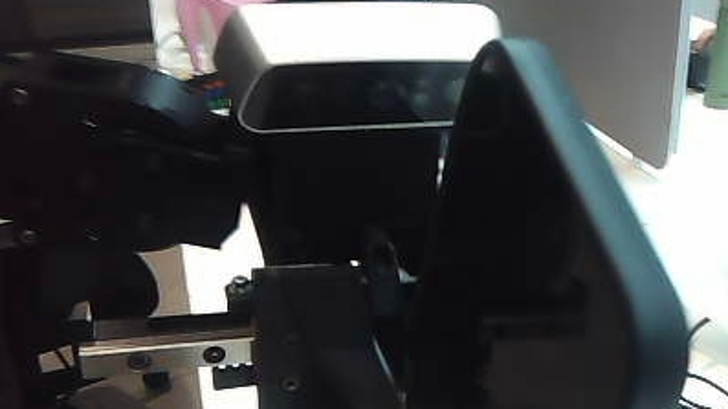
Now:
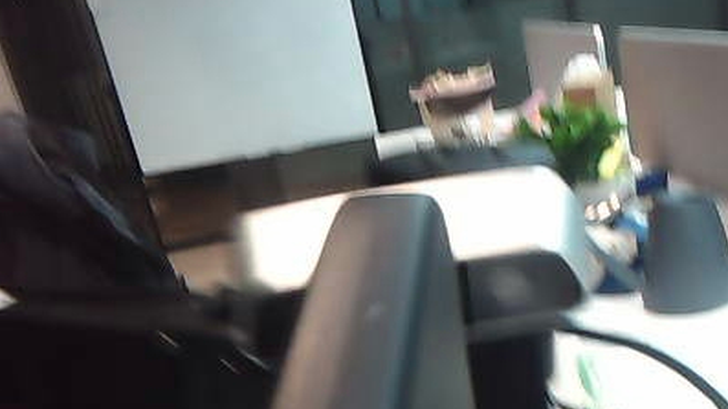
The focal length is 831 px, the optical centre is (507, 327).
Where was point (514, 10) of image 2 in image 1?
out of view
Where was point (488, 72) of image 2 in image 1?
out of view
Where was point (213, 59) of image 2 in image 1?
out of view
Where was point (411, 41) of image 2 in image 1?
out of view
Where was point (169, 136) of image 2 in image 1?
out of view
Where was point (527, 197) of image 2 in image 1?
moved
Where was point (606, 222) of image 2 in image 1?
hidden
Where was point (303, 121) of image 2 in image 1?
out of view
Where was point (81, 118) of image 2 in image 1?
out of view
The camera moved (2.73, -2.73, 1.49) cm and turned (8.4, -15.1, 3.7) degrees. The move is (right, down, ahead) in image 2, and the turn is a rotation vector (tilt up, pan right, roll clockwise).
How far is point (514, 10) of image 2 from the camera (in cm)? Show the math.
Match in image 1: out of view, so can't triangulate
Depth by eye ≈ 454.3 cm
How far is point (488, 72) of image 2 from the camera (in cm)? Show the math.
Match in image 1: out of view, so can't triangulate
Depth by eye ≈ 248.8 cm
